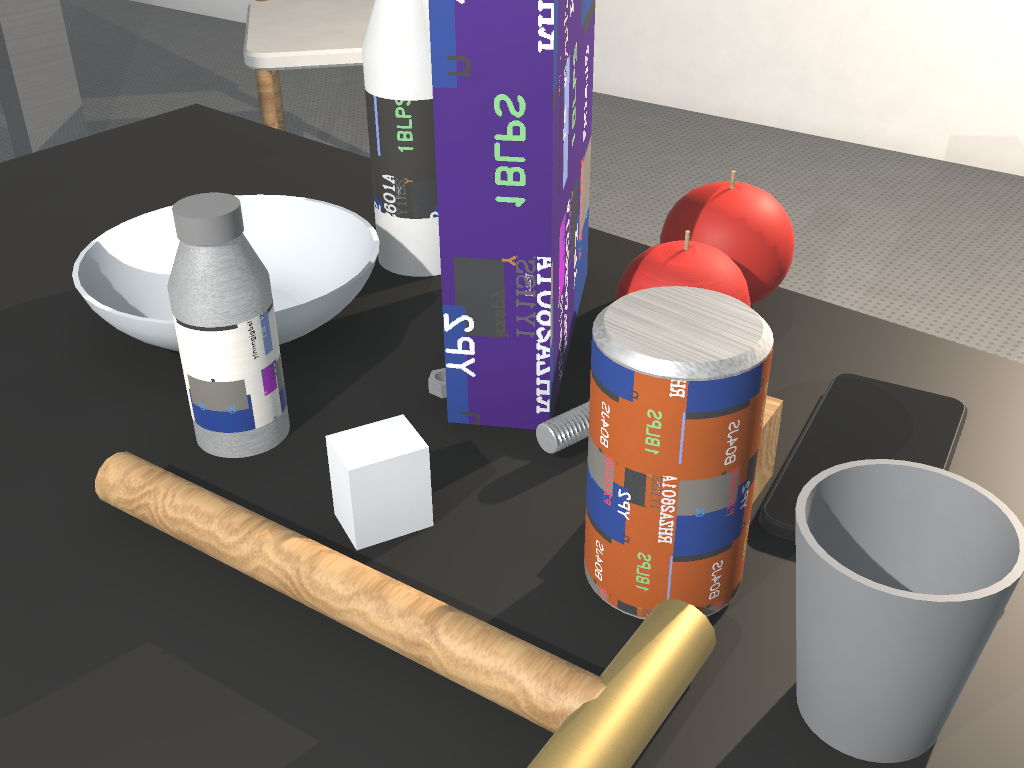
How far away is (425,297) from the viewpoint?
690mm

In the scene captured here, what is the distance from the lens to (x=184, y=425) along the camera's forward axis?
1.874ft

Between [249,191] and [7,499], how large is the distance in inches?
14.88

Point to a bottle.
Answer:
(226, 330)

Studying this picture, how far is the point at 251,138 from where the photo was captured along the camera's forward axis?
939mm

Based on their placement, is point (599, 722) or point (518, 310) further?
point (518, 310)

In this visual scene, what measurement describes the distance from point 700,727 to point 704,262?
0.853 ft

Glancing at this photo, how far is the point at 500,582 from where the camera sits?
18.45 inches

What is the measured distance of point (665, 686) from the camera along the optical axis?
0.391m

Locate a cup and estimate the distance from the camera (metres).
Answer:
[884, 637], 0.349 metres

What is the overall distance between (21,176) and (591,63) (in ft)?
1.608

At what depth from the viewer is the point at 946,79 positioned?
261.6 centimetres

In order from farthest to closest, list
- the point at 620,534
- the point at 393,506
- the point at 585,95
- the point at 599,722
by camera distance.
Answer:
the point at 585,95 > the point at 393,506 > the point at 620,534 > the point at 599,722

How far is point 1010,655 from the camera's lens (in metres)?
0.431

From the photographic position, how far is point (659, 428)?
0.395m

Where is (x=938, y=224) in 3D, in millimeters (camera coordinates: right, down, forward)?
(914, -342, 2382)

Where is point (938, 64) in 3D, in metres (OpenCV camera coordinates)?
(1.002, -0.750, 2.612)

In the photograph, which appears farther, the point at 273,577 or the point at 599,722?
the point at 273,577

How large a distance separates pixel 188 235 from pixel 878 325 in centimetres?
39.5
